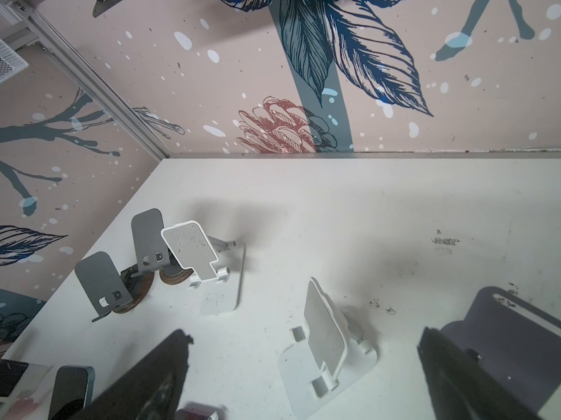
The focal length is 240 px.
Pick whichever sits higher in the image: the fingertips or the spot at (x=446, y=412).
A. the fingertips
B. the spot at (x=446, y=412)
A

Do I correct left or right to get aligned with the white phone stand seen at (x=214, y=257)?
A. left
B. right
A

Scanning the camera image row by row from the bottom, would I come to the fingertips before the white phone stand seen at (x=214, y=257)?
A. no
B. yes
B

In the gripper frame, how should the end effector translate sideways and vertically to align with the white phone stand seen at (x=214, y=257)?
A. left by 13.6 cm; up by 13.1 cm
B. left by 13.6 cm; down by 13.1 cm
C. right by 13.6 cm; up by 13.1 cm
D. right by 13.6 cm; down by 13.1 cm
B

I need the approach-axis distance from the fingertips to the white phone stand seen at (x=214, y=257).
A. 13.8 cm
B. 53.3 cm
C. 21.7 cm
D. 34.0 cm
C

